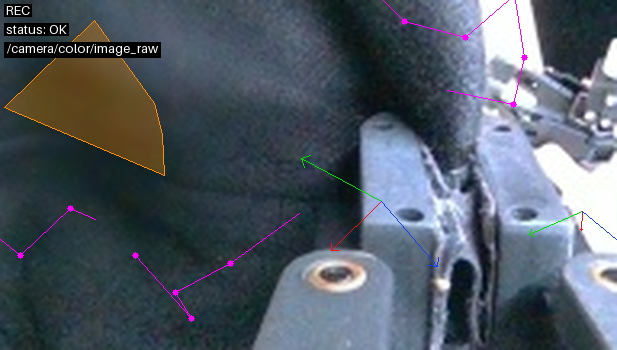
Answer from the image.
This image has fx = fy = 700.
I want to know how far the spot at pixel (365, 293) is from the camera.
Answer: 7.3 cm
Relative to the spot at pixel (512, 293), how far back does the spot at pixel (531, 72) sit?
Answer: 49.5 cm
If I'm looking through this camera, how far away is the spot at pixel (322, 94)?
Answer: 12.2 cm
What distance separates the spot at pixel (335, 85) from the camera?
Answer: 12.1 cm
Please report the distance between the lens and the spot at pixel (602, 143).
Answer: 52.5 cm
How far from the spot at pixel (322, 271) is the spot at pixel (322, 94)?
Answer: 5.1 cm
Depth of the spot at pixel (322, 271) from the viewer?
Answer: 7.8 cm
